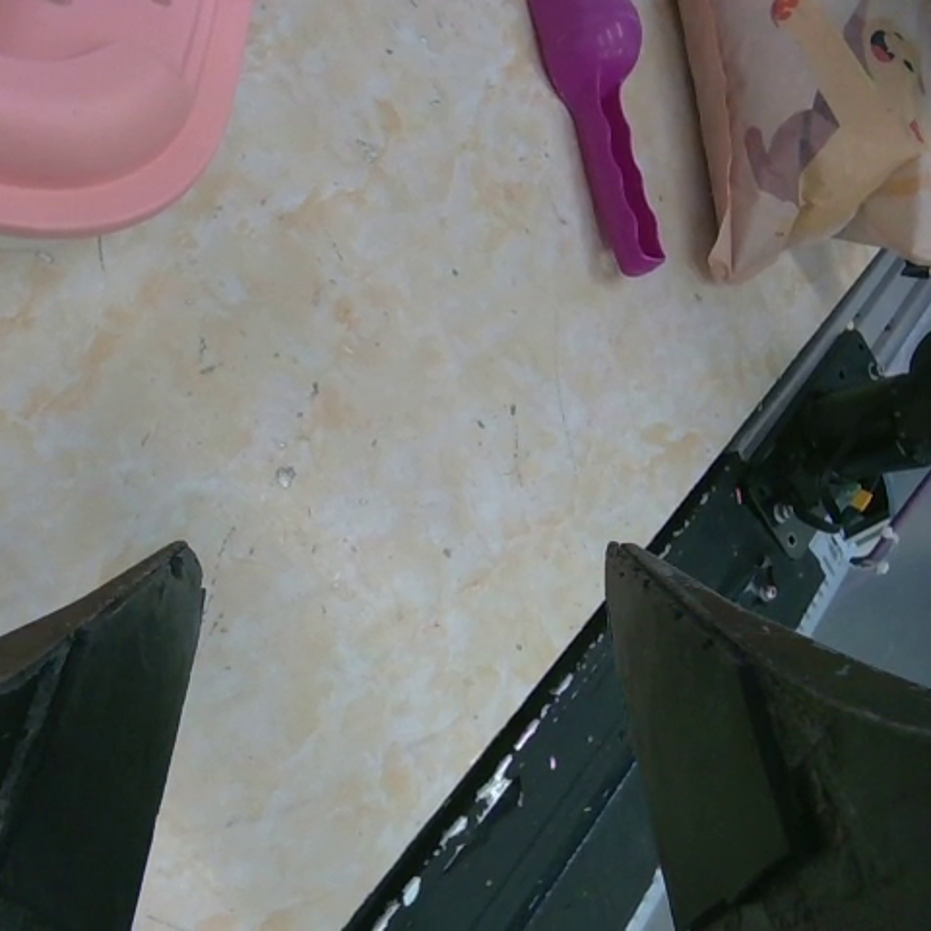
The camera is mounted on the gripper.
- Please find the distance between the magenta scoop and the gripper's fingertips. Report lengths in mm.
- 399 millimetres
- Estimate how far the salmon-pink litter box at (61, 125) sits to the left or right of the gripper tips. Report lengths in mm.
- Left: 96 millimetres
